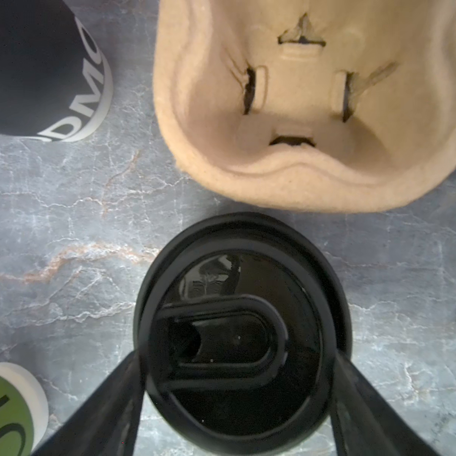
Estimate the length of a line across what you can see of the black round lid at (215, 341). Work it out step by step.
Physical size ≈ 7.5 cm
Opposite edges: (144, 358), (348, 310)
Size in the image = sqrt((348 - 144)^2 + (358 - 310)^2) = 210 px
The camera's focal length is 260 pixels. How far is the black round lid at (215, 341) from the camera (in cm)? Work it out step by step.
Depth = focal length * physical size / size in the image = 260 * 7.5 / 210 = 9.3 cm
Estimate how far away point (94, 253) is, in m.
0.162
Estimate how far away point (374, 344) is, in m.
0.145
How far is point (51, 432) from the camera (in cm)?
17.4
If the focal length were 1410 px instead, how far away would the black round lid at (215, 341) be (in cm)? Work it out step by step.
Depth = focal length * physical size / size in the image = 1410 * 7.5 / 210 = 50.4 cm
